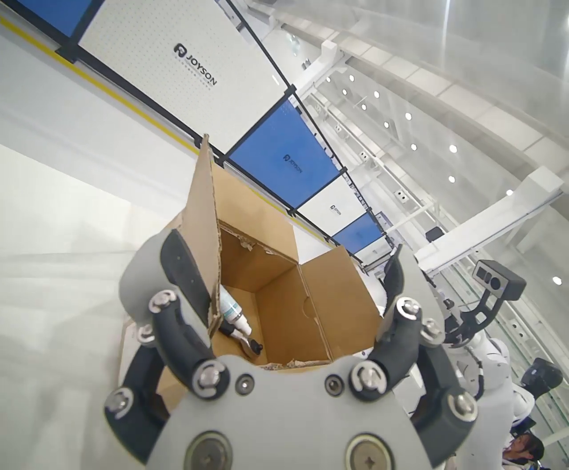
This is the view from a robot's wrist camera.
- How far does the camera sit from the point at (x=251, y=127) (feet)?
- 7.7 ft
- What's the camera's distance to the point at (x=302, y=158) (feet)?
- 9.4 ft
- How far back from the lens is the point at (x=432, y=49) (feet)?
- 24.5 ft
